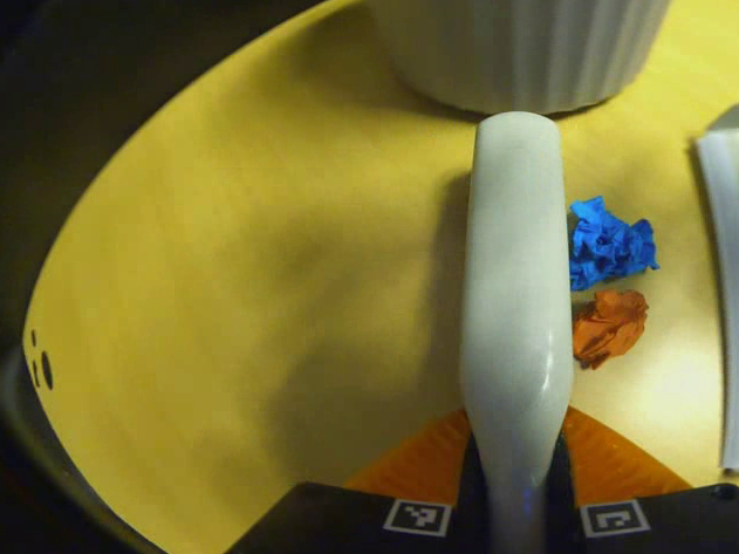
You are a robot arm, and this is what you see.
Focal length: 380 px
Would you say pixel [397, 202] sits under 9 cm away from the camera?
no
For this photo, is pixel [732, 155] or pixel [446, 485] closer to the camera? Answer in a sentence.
Between pixel [732, 155] and pixel [446, 485], the one more in the foreground is pixel [446, 485].
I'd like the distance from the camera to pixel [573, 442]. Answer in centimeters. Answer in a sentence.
The scene depth at pixel [573, 442] is 9.8 cm.
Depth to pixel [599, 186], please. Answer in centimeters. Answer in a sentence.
Pixel [599, 186] is at a depth of 14.6 cm.
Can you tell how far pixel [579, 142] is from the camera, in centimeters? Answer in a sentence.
The distance between the lens and pixel [579, 142] is 15.5 cm.
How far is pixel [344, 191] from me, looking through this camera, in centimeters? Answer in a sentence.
The distance between the lens and pixel [344, 191] is 19.6 cm.
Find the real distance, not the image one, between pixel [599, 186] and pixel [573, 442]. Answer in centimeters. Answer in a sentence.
Measured point to point, pixel [599, 186] and pixel [573, 442] are 13.0 cm apart.
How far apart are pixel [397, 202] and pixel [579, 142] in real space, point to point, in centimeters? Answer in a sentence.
Going straight from pixel [397, 202] to pixel [579, 142] covers 10.0 cm.
